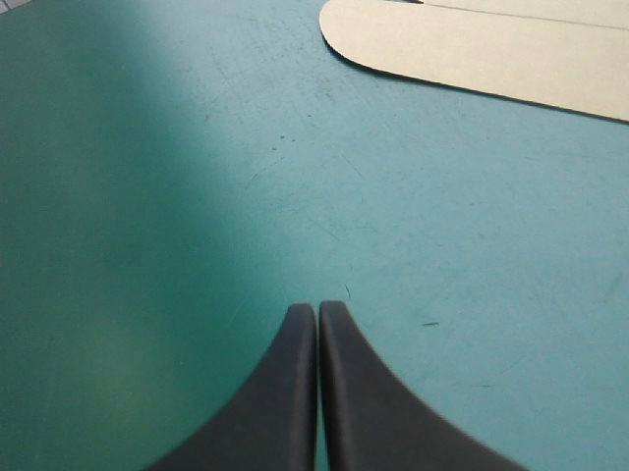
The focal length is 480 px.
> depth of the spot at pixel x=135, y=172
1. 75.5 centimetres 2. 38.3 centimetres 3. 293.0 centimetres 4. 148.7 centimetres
2
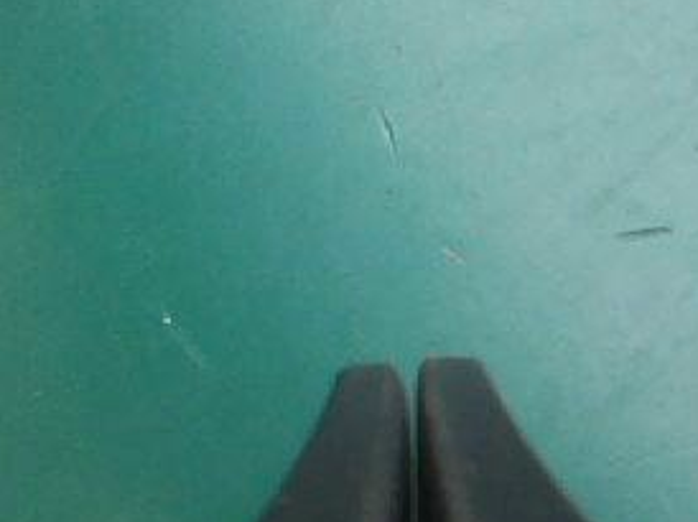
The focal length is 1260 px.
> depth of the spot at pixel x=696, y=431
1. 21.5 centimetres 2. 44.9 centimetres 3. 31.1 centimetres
1
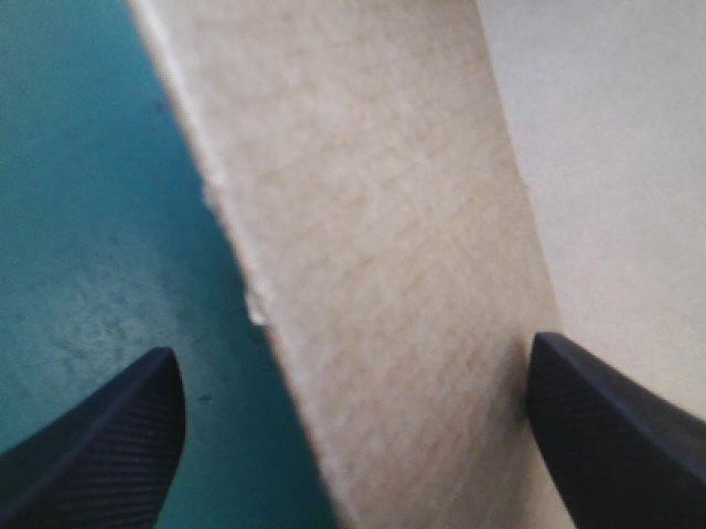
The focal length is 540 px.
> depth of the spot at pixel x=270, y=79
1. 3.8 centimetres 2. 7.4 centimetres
2
